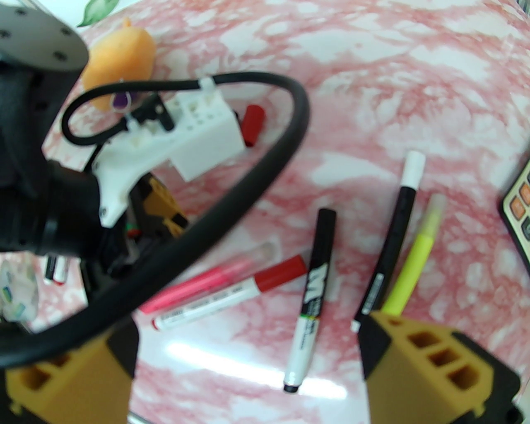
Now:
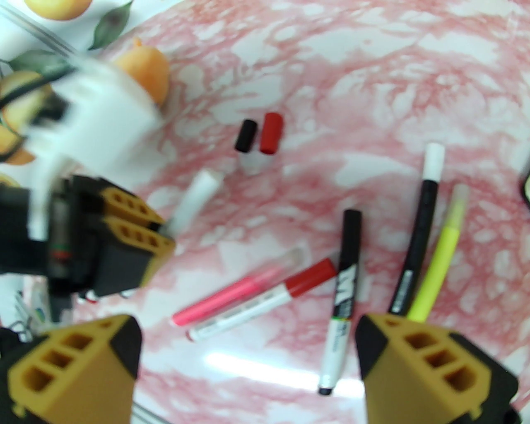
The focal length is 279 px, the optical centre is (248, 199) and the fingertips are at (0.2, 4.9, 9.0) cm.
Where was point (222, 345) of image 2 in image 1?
[187, 335]
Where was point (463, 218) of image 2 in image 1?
[438, 227]
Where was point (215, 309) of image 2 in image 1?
[182, 299]
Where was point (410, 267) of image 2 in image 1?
[382, 271]
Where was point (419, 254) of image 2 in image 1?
[392, 258]
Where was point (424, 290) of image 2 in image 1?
[395, 294]
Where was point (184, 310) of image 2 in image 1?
[151, 298]
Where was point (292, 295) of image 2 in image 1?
[260, 290]
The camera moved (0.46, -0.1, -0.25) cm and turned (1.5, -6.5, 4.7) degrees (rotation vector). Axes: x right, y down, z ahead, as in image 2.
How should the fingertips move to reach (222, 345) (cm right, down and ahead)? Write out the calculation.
In image 1: (187, 335)
Lens distortion: small
Without the rotation = (187, 335) rotated by (-1.5, 6.5, -4.7) degrees = (230, 345)
Disparity in x = 230 - 222 = 8 px, too small to triangulate
Estimated depth ~ 22.1 cm
Right of the camera ~ -2.3 cm
Down from the camera ~ 13.0 cm
From the fingertips = (right, down, depth) - fingertips = (-2.3, 13.0, 22.1) - (0.2, 4.9, 9.0) = (-2.5, 8.1, 13.1) cm
Would the fingertips close on that exact spot? no
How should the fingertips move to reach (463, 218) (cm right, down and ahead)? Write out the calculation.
In image 1: (438, 227)
Lens distortion: too large to triangulate
Estimated depth ~ 15.5 cm
Right of the camera ~ 15.9 cm
Down from the camera ~ 1.4 cm
From the fingertips = (right, down, depth) - fingertips = (15.9, 1.4, 15.5) - (0.2, 4.9, 9.0) = (15.7, -3.5, 6.5) cm
Would the fingertips close on that exact spot? no
